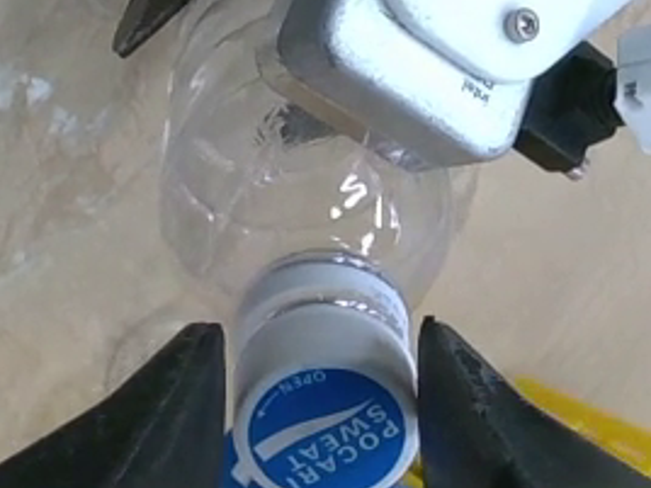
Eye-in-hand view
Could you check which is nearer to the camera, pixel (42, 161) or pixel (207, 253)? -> Pixel (207, 253).
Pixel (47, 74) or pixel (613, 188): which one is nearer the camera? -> Pixel (47, 74).
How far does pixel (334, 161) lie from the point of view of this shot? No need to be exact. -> 18 centimetres.
